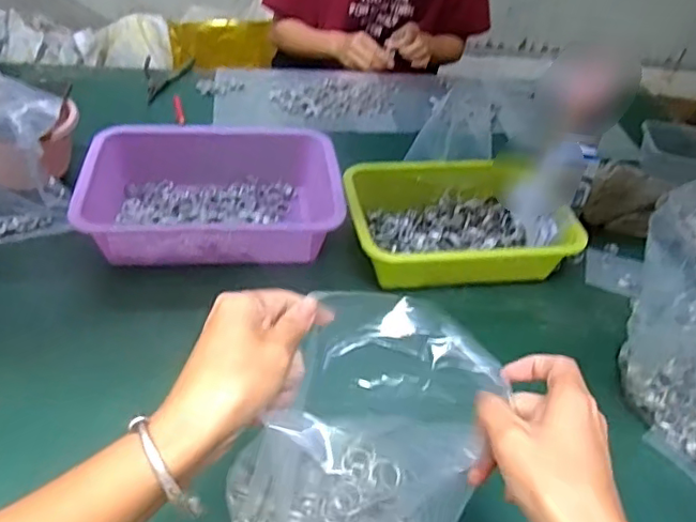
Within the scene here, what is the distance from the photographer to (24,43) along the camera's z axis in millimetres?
1673

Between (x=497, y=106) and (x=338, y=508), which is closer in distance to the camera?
(x=338, y=508)

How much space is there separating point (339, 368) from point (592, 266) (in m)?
0.526

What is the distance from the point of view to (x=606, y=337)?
2.318ft

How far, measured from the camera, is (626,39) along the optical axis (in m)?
2.262

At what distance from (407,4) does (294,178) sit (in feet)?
2.064

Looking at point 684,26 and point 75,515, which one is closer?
point 75,515

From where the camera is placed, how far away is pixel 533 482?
0.308 meters

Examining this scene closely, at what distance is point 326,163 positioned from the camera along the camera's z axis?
31.44 inches

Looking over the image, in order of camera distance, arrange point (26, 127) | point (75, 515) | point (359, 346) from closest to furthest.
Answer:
point (75, 515)
point (359, 346)
point (26, 127)

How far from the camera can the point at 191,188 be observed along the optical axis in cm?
84.2

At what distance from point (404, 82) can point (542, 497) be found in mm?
976

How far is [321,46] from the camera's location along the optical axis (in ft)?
4.220

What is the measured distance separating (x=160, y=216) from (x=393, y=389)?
1.566 ft

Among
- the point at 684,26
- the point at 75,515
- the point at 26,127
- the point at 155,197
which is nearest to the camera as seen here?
the point at 75,515

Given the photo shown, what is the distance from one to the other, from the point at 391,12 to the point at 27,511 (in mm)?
1239

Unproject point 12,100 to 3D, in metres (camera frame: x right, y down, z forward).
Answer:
(-0.379, -0.182, 0.704)

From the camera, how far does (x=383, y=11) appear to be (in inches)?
51.57

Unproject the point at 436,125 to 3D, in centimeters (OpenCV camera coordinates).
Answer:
(11.5, -17.6, 81.2)

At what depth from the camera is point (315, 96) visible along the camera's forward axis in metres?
1.093

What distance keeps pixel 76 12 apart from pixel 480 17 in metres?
1.165

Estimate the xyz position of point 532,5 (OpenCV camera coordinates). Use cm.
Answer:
(63.1, -87.2, 212.9)

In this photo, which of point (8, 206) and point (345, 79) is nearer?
point (8, 206)
